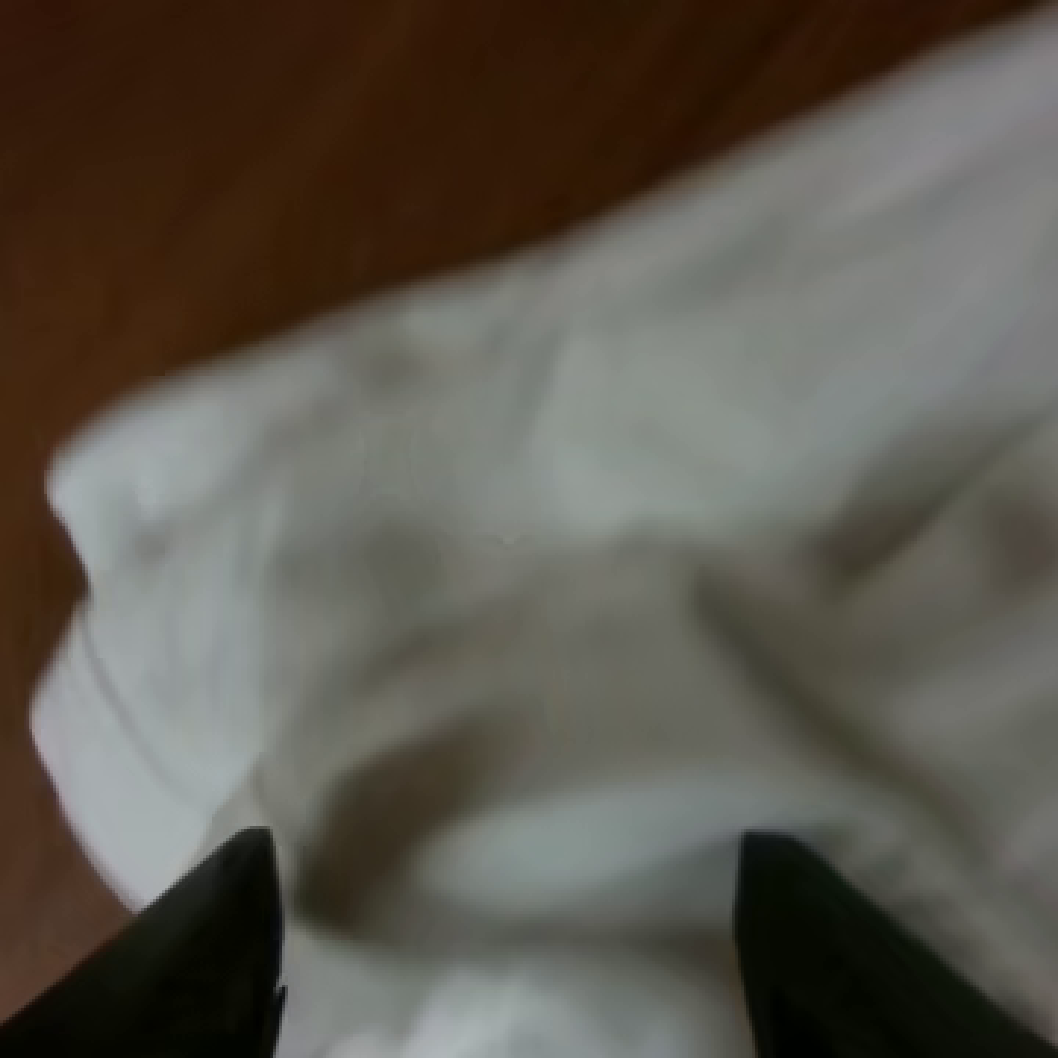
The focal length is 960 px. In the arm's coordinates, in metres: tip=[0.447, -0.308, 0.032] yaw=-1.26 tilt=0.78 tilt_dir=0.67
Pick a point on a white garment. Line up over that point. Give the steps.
White garment: pixel (877, 515)
Where the gripper would land: (621, 861)
Offset right in the picture ≈ 0.037 m
Offset up in the picture ≈ 0.045 m
Picture right, in the arm's axes = (cos(yaw), sin(yaw)) = (cos(-1.26), sin(-1.26)) = (0.306, -0.952)
Picture up, in the arm's axes = (-sin(yaw), cos(yaw)) = (0.952, 0.306)
Move = offset right × picture right + offset up × picture up = 0.037 × (0.306, -0.952) + 0.045 × (0.952, 0.306) = (0.054, -0.021) m
New position = tip + move = (0.447, -0.308) + (0.054, -0.021) = (0.501, -0.329) m
Distance to move = √(0.054² + (-0.021)²) = 0.058 m
Lined up before moving (within 0.02 m)? 0.058 ≥ 0.02, so no
